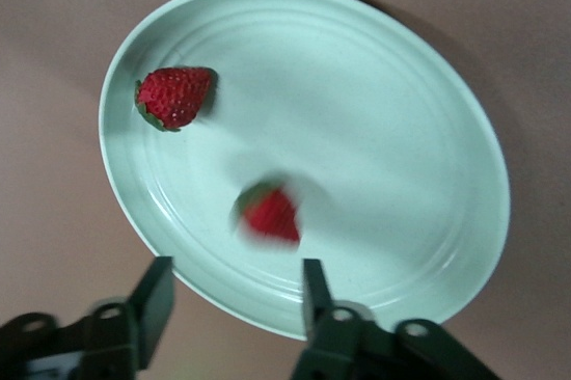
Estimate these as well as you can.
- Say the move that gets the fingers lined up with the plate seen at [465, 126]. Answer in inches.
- 3.5 inches to the right / 2.7 inches up
